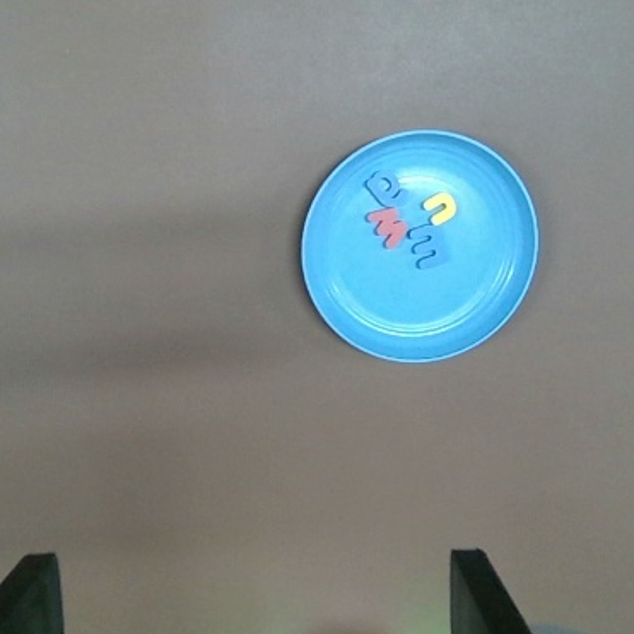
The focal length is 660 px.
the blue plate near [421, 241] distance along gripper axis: 414 mm
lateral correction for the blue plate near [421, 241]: right
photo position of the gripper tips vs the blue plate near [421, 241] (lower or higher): lower
